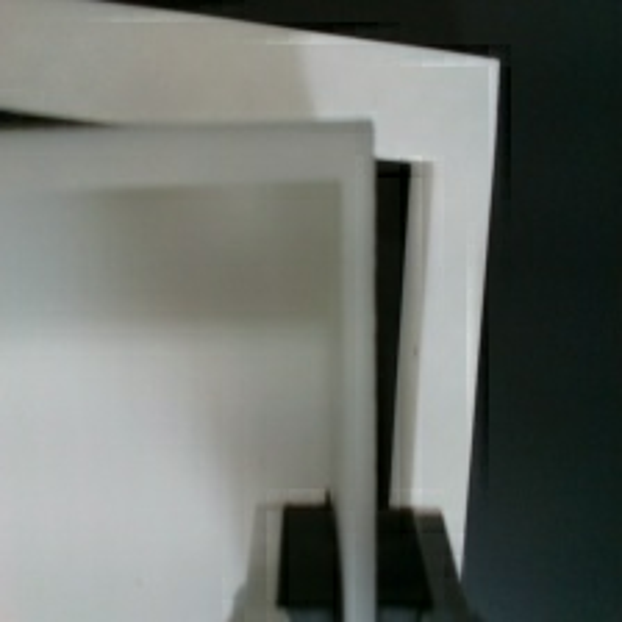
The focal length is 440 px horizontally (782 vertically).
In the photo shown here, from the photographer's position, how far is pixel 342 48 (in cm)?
14.3

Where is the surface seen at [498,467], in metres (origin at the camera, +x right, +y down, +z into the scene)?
(0.078, 0.039, 0.189)

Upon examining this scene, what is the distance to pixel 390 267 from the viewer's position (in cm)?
18.0

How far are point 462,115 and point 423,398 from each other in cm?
5.6

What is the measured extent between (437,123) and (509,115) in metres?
0.046

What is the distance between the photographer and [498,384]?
18.5 cm

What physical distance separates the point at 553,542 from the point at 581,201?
0.084 meters

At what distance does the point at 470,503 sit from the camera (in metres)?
0.190

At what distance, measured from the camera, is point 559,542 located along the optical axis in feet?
0.637

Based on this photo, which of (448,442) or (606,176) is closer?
(448,442)

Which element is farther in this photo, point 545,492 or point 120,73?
point 545,492

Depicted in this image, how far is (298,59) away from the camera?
143 mm

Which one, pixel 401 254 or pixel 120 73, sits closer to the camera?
pixel 120 73

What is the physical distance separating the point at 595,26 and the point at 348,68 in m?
0.107

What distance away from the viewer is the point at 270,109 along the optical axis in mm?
144

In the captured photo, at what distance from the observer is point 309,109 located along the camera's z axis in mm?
145

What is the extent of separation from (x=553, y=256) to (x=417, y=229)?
0.065 meters

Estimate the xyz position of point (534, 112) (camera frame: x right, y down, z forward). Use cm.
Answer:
(8.7, -4.3, 17.6)

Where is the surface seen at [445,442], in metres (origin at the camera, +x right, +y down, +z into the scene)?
(0.047, 0.028, 0.157)

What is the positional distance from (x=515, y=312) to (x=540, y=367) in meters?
0.018

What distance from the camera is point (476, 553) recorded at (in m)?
0.192
